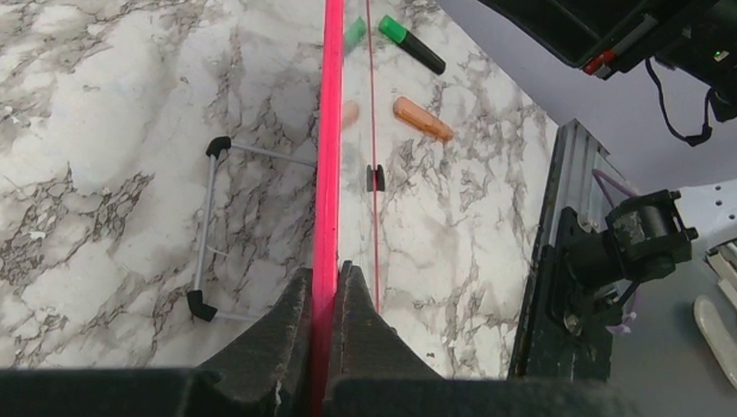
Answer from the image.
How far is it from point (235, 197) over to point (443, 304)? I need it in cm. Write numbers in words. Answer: twenty-three centimetres
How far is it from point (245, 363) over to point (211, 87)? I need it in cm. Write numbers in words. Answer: forty-one centimetres
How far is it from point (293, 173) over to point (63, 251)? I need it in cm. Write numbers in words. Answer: twenty centimetres
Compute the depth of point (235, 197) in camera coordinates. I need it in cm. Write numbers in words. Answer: forty-two centimetres
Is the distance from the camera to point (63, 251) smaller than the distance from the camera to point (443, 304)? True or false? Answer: true
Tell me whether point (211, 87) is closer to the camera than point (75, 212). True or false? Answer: false
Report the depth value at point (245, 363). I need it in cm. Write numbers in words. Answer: eight centimetres
